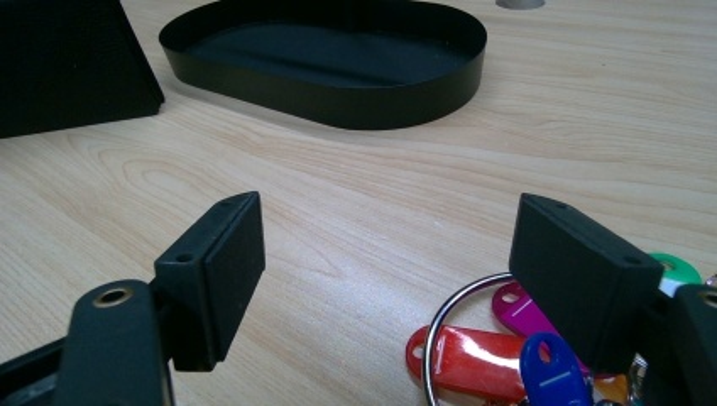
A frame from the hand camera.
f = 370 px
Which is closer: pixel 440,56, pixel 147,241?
Pixel 147,241

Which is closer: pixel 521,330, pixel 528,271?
Pixel 528,271

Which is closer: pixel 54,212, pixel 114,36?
Pixel 54,212

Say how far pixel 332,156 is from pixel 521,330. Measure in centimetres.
14.0 centimeters

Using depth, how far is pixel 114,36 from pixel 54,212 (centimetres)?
12.3 centimeters

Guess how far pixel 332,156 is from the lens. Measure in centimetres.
22.4 centimeters

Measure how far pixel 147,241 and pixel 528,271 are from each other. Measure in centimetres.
17.8 centimeters

